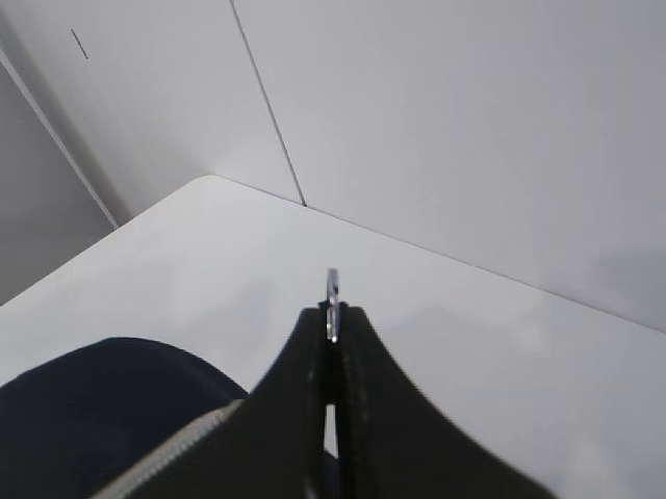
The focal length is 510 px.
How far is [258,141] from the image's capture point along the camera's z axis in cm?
56.0

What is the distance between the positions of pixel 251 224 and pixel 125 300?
157 mm

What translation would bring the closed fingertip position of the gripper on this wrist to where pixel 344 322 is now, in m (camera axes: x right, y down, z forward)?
(0.003, -0.006, -0.016)

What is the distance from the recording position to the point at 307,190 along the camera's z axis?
555mm

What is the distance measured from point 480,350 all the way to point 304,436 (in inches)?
12.90

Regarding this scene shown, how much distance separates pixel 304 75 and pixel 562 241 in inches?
9.66

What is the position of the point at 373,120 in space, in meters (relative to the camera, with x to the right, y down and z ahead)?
(0.030, -0.089, 0.412)

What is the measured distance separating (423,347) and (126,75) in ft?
1.737

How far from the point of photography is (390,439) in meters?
0.068

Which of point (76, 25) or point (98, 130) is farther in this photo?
point (98, 130)

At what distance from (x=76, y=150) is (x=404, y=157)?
0.846 m

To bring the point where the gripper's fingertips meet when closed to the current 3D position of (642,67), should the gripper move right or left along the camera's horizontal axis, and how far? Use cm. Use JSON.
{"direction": "right", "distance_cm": 15.3}

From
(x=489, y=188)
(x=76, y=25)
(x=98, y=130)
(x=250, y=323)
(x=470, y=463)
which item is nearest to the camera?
(x=470, y=463)

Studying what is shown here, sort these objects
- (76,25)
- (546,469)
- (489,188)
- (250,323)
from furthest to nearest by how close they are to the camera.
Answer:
(76,25) > (250,323) > (489,188) > (546,469)

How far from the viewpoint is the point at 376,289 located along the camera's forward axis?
0.451 metres

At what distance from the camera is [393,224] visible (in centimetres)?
48.2

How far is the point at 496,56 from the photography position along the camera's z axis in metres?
0.304

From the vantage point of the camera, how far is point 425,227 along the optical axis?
453mm

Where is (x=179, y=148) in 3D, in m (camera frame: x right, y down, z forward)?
(-0.216, -0.114, 0.708)

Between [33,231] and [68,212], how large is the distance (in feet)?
0.252

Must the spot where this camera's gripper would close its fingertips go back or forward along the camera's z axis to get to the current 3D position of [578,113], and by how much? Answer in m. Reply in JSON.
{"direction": "forward", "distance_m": 0.171}

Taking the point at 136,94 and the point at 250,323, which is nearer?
the point at 250,323

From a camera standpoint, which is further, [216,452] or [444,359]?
[444,359]

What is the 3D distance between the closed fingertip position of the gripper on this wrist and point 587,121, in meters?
0.239

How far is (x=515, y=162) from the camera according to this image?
1.121 feet

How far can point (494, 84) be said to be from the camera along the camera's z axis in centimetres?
31.6

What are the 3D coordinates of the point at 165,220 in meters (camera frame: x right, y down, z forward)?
(-0.217, -0.013, 0.656)
